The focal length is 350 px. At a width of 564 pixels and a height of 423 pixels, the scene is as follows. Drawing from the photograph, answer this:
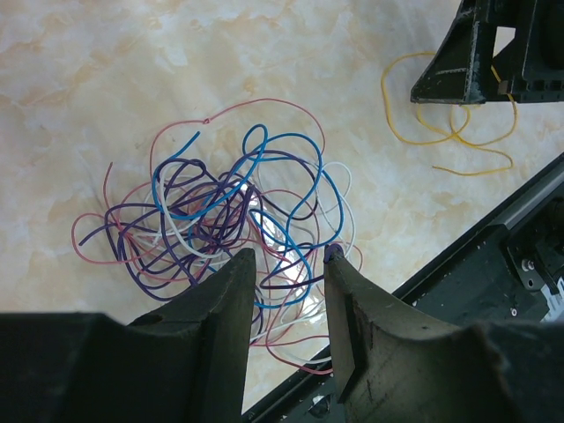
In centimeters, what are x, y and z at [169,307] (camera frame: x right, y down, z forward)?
(-2.9, 2.4, 8.5)

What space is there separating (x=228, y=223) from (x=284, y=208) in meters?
0.05

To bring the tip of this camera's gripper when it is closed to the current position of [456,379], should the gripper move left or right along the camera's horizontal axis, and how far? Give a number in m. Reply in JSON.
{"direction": "right", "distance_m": 0.017}

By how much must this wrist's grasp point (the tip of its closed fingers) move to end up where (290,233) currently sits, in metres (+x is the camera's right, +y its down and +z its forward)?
(0.002, -0.003, 0.117)

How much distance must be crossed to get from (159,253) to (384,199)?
0.19m

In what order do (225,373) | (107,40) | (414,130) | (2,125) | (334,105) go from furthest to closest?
(414,130) > (334,105) > (107,40) > (2,125) > (225,373)

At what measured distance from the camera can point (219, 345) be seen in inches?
2.91

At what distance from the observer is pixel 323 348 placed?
269mm

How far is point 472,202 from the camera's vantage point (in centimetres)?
35.4

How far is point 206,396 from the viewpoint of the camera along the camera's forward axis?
6.6 centimetres

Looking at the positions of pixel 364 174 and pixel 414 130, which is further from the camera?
pixel 414 130

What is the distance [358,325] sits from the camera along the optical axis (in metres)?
0.07

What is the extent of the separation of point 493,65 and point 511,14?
0.114 ft

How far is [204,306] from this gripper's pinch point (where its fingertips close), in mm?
68

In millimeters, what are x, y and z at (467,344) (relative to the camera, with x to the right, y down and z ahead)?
(18, 13, 33)

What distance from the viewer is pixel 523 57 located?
0.740 ft

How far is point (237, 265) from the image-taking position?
120 millimetres

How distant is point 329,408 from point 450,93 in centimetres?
26.5

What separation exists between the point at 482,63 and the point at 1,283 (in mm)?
337

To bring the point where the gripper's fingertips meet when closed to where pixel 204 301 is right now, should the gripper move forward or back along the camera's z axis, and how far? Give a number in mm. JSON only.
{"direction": "back", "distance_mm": 61}

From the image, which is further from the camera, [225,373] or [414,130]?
[414,130]

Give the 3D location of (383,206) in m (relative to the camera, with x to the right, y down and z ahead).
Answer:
(0.087, -0.005, 0.306)

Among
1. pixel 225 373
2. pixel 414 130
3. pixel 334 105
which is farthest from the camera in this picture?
pixel 414 130

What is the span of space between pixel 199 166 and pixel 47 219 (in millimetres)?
98

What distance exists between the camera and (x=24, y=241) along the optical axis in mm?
198

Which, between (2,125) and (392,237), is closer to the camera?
(2,125)

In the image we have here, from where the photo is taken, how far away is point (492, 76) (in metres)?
0.25
